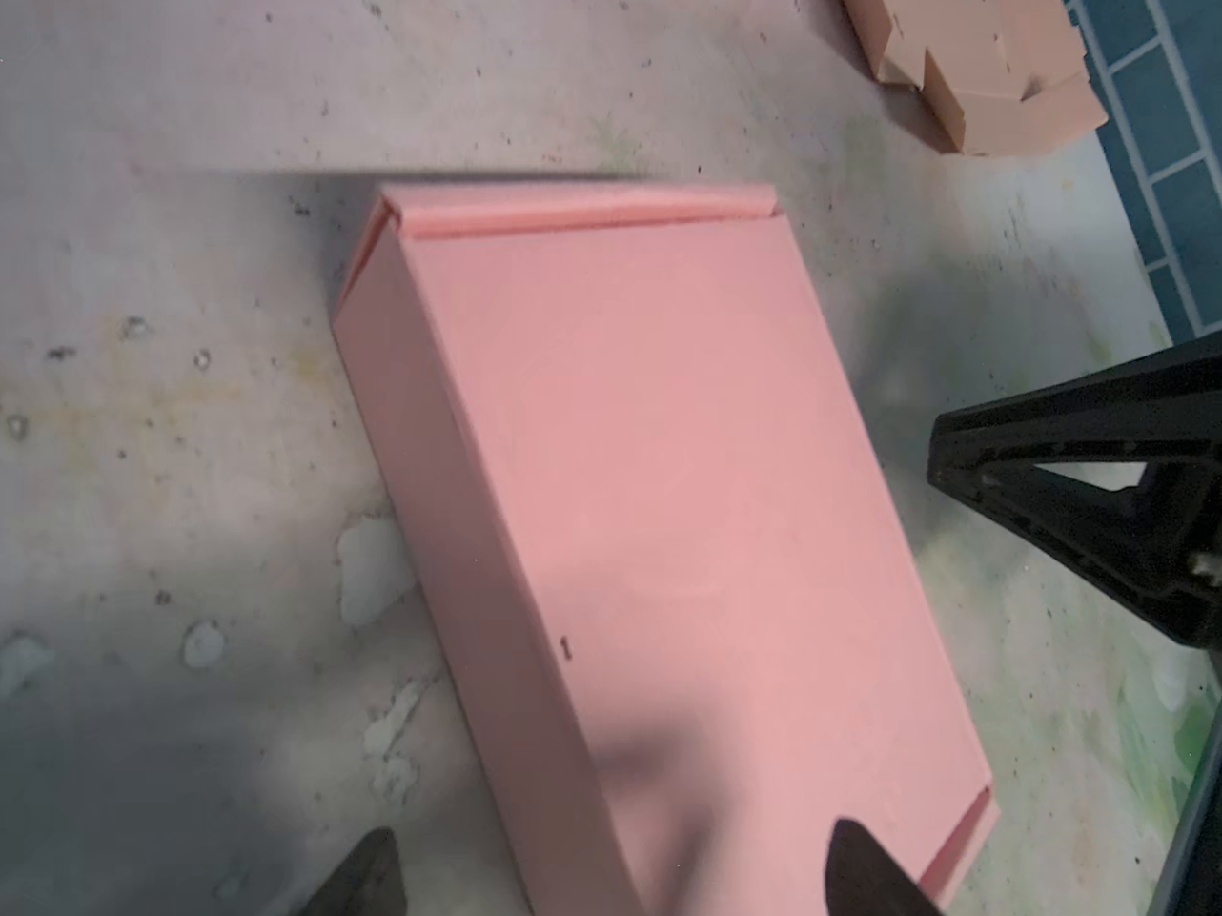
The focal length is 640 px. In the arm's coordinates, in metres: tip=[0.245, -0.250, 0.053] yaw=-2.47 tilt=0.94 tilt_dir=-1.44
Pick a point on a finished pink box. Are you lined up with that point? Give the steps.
Finished pink box: pixel (706, 684)
Going straight down, the gripper lands at: (563, 841)
Gap right in the picture ≈ 0.023 m
Gap up in the picture ≈ 0.023 m
Picture right, in the arm's axes = (cos(yaw), sin(yaw)) = (cos(-2.47), sin(-2.47)) = (-0.783, -0.622)
Picture up, in the arm's axes = (-sin(yaw), cos(yaw)) = (0.622, -0.783)
Move = gap right * picture right + gap up * picture up = 0.023 * (-0.783, -0.622) + 0.023 * (0.622, -0.783) = (-0.004, -0.032) m
Target = tip + move = (0.245, -0.250) + (-0.004, -0.032) = (0.241, -0.282) m
Distance to move = sqrt((-0.004)^2 + (-0.032)^2) = 0.032 m
Lined up (within 0.02 m)? 0.032 >= 0.02, so no
